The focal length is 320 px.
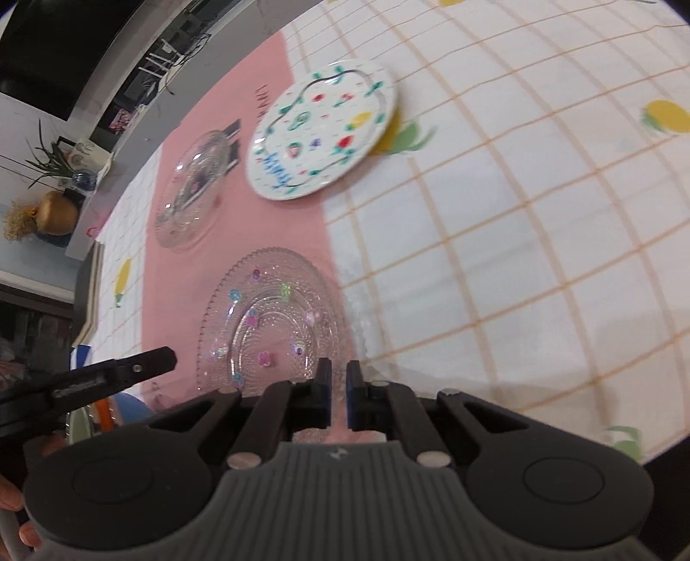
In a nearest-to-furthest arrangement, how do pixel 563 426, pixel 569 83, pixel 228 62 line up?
pixel 563 426 → pixel 569 83 → pixel 228 62

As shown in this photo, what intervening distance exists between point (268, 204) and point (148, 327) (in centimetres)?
22.8

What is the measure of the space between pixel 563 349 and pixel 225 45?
5.123ft

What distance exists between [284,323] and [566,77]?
0.259 meters

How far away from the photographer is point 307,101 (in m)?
0.265

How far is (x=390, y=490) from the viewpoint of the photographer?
0.047 metres

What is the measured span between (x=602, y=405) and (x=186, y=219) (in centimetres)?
40.9

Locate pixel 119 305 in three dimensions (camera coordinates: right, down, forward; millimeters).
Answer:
(-356, 24, 431)

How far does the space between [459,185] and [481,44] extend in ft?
0.462

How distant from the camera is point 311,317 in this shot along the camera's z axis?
0.198m

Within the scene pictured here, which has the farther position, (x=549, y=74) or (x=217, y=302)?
(x=217, y=302)

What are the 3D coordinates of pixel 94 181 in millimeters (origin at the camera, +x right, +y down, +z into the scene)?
(-1526, -675, 1477)

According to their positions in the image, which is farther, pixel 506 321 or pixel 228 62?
pixel 228 62

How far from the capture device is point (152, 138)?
1.342 meters

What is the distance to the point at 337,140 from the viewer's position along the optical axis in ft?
0.754

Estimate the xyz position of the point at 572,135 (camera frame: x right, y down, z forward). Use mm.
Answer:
(137, -92, 138)

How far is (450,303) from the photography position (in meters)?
0.163

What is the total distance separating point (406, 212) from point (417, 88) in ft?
0.362

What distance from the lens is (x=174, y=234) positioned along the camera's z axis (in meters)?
0.355

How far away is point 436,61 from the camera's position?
0.663 ft

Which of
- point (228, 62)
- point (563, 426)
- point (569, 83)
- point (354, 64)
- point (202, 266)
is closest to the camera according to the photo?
point (563, 426)

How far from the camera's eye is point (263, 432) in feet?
0.220
